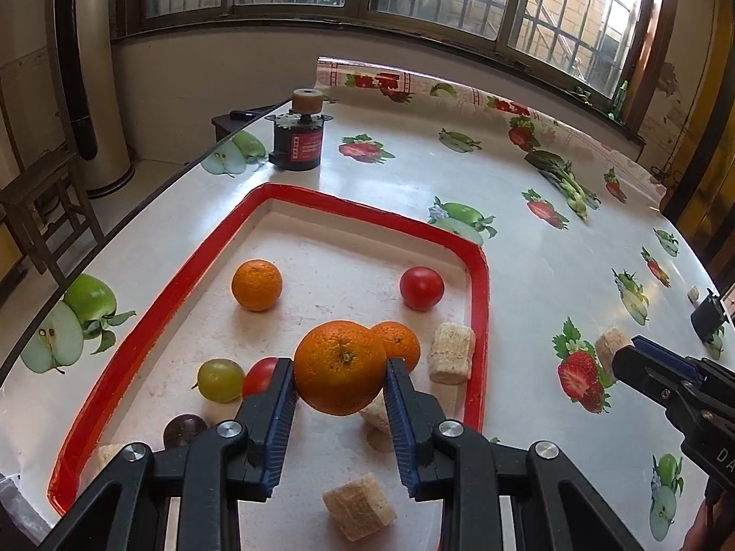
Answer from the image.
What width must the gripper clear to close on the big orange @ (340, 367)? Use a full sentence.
A grasp on the big orange @ (340, 367) requires a jaw opening of about 3.3 centimeters.
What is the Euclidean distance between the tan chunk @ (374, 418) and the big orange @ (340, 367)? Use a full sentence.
The segment joining the tan chunk @ (374, 418) and the big orange @ (340, 367) has a length of 7.5 centimeters.
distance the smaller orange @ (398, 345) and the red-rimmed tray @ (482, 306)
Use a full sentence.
The actual distance between the smaller orange @ (398, 345) and the red-rimmed tray @ (482, 306) is close to 8.2 centimeters.
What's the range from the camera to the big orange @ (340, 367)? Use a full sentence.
In camera coordinates, the big orange @ (340, 367) has a depth of 10.8 centimeters.
